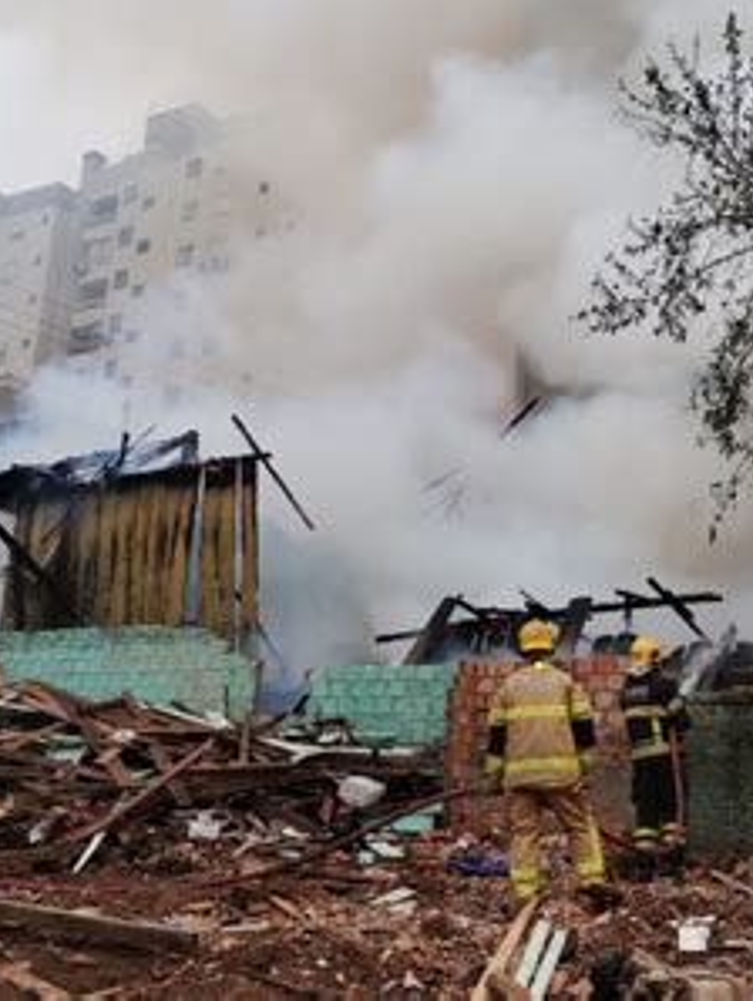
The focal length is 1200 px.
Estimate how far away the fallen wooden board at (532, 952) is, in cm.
484.8
